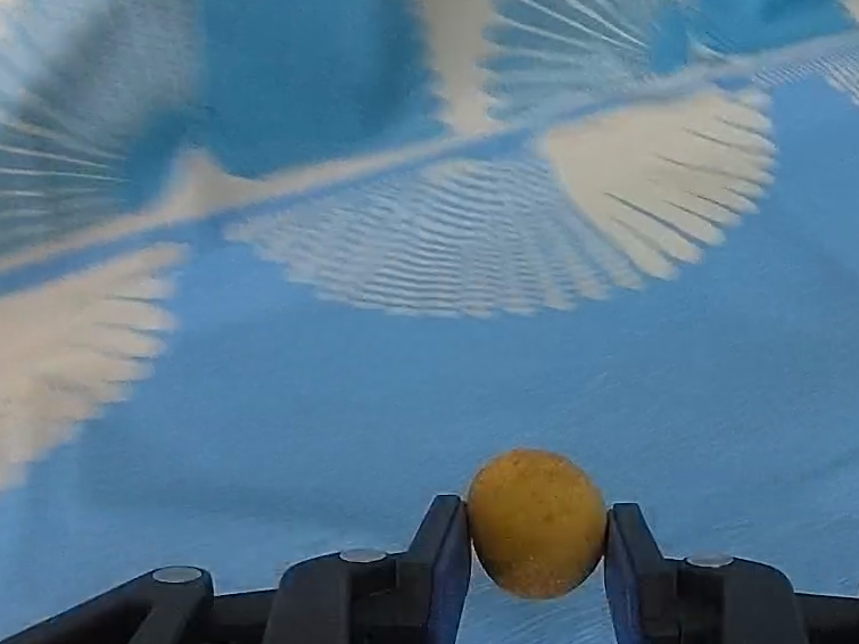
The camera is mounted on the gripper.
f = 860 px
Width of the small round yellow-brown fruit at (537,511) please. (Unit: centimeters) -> 2.1
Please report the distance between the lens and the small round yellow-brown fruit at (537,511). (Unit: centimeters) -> 12.7
